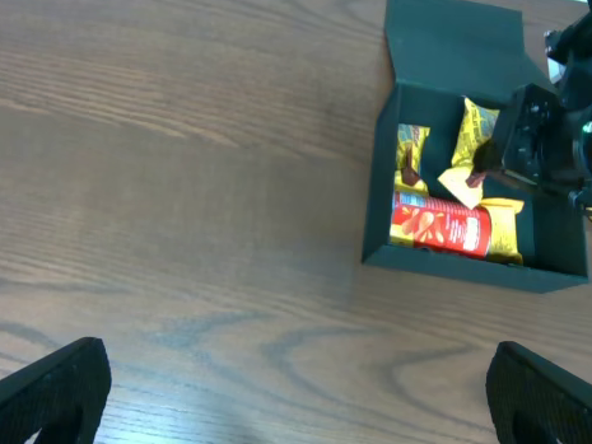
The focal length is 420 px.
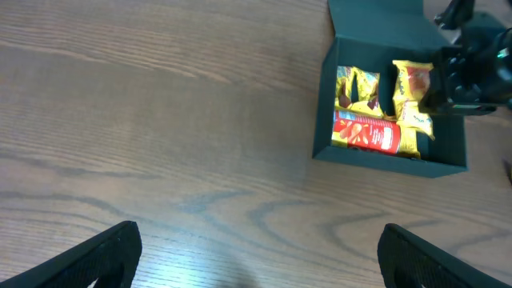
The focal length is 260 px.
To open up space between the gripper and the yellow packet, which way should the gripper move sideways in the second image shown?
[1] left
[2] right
[1]
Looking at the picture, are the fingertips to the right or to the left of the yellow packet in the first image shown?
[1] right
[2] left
[2]
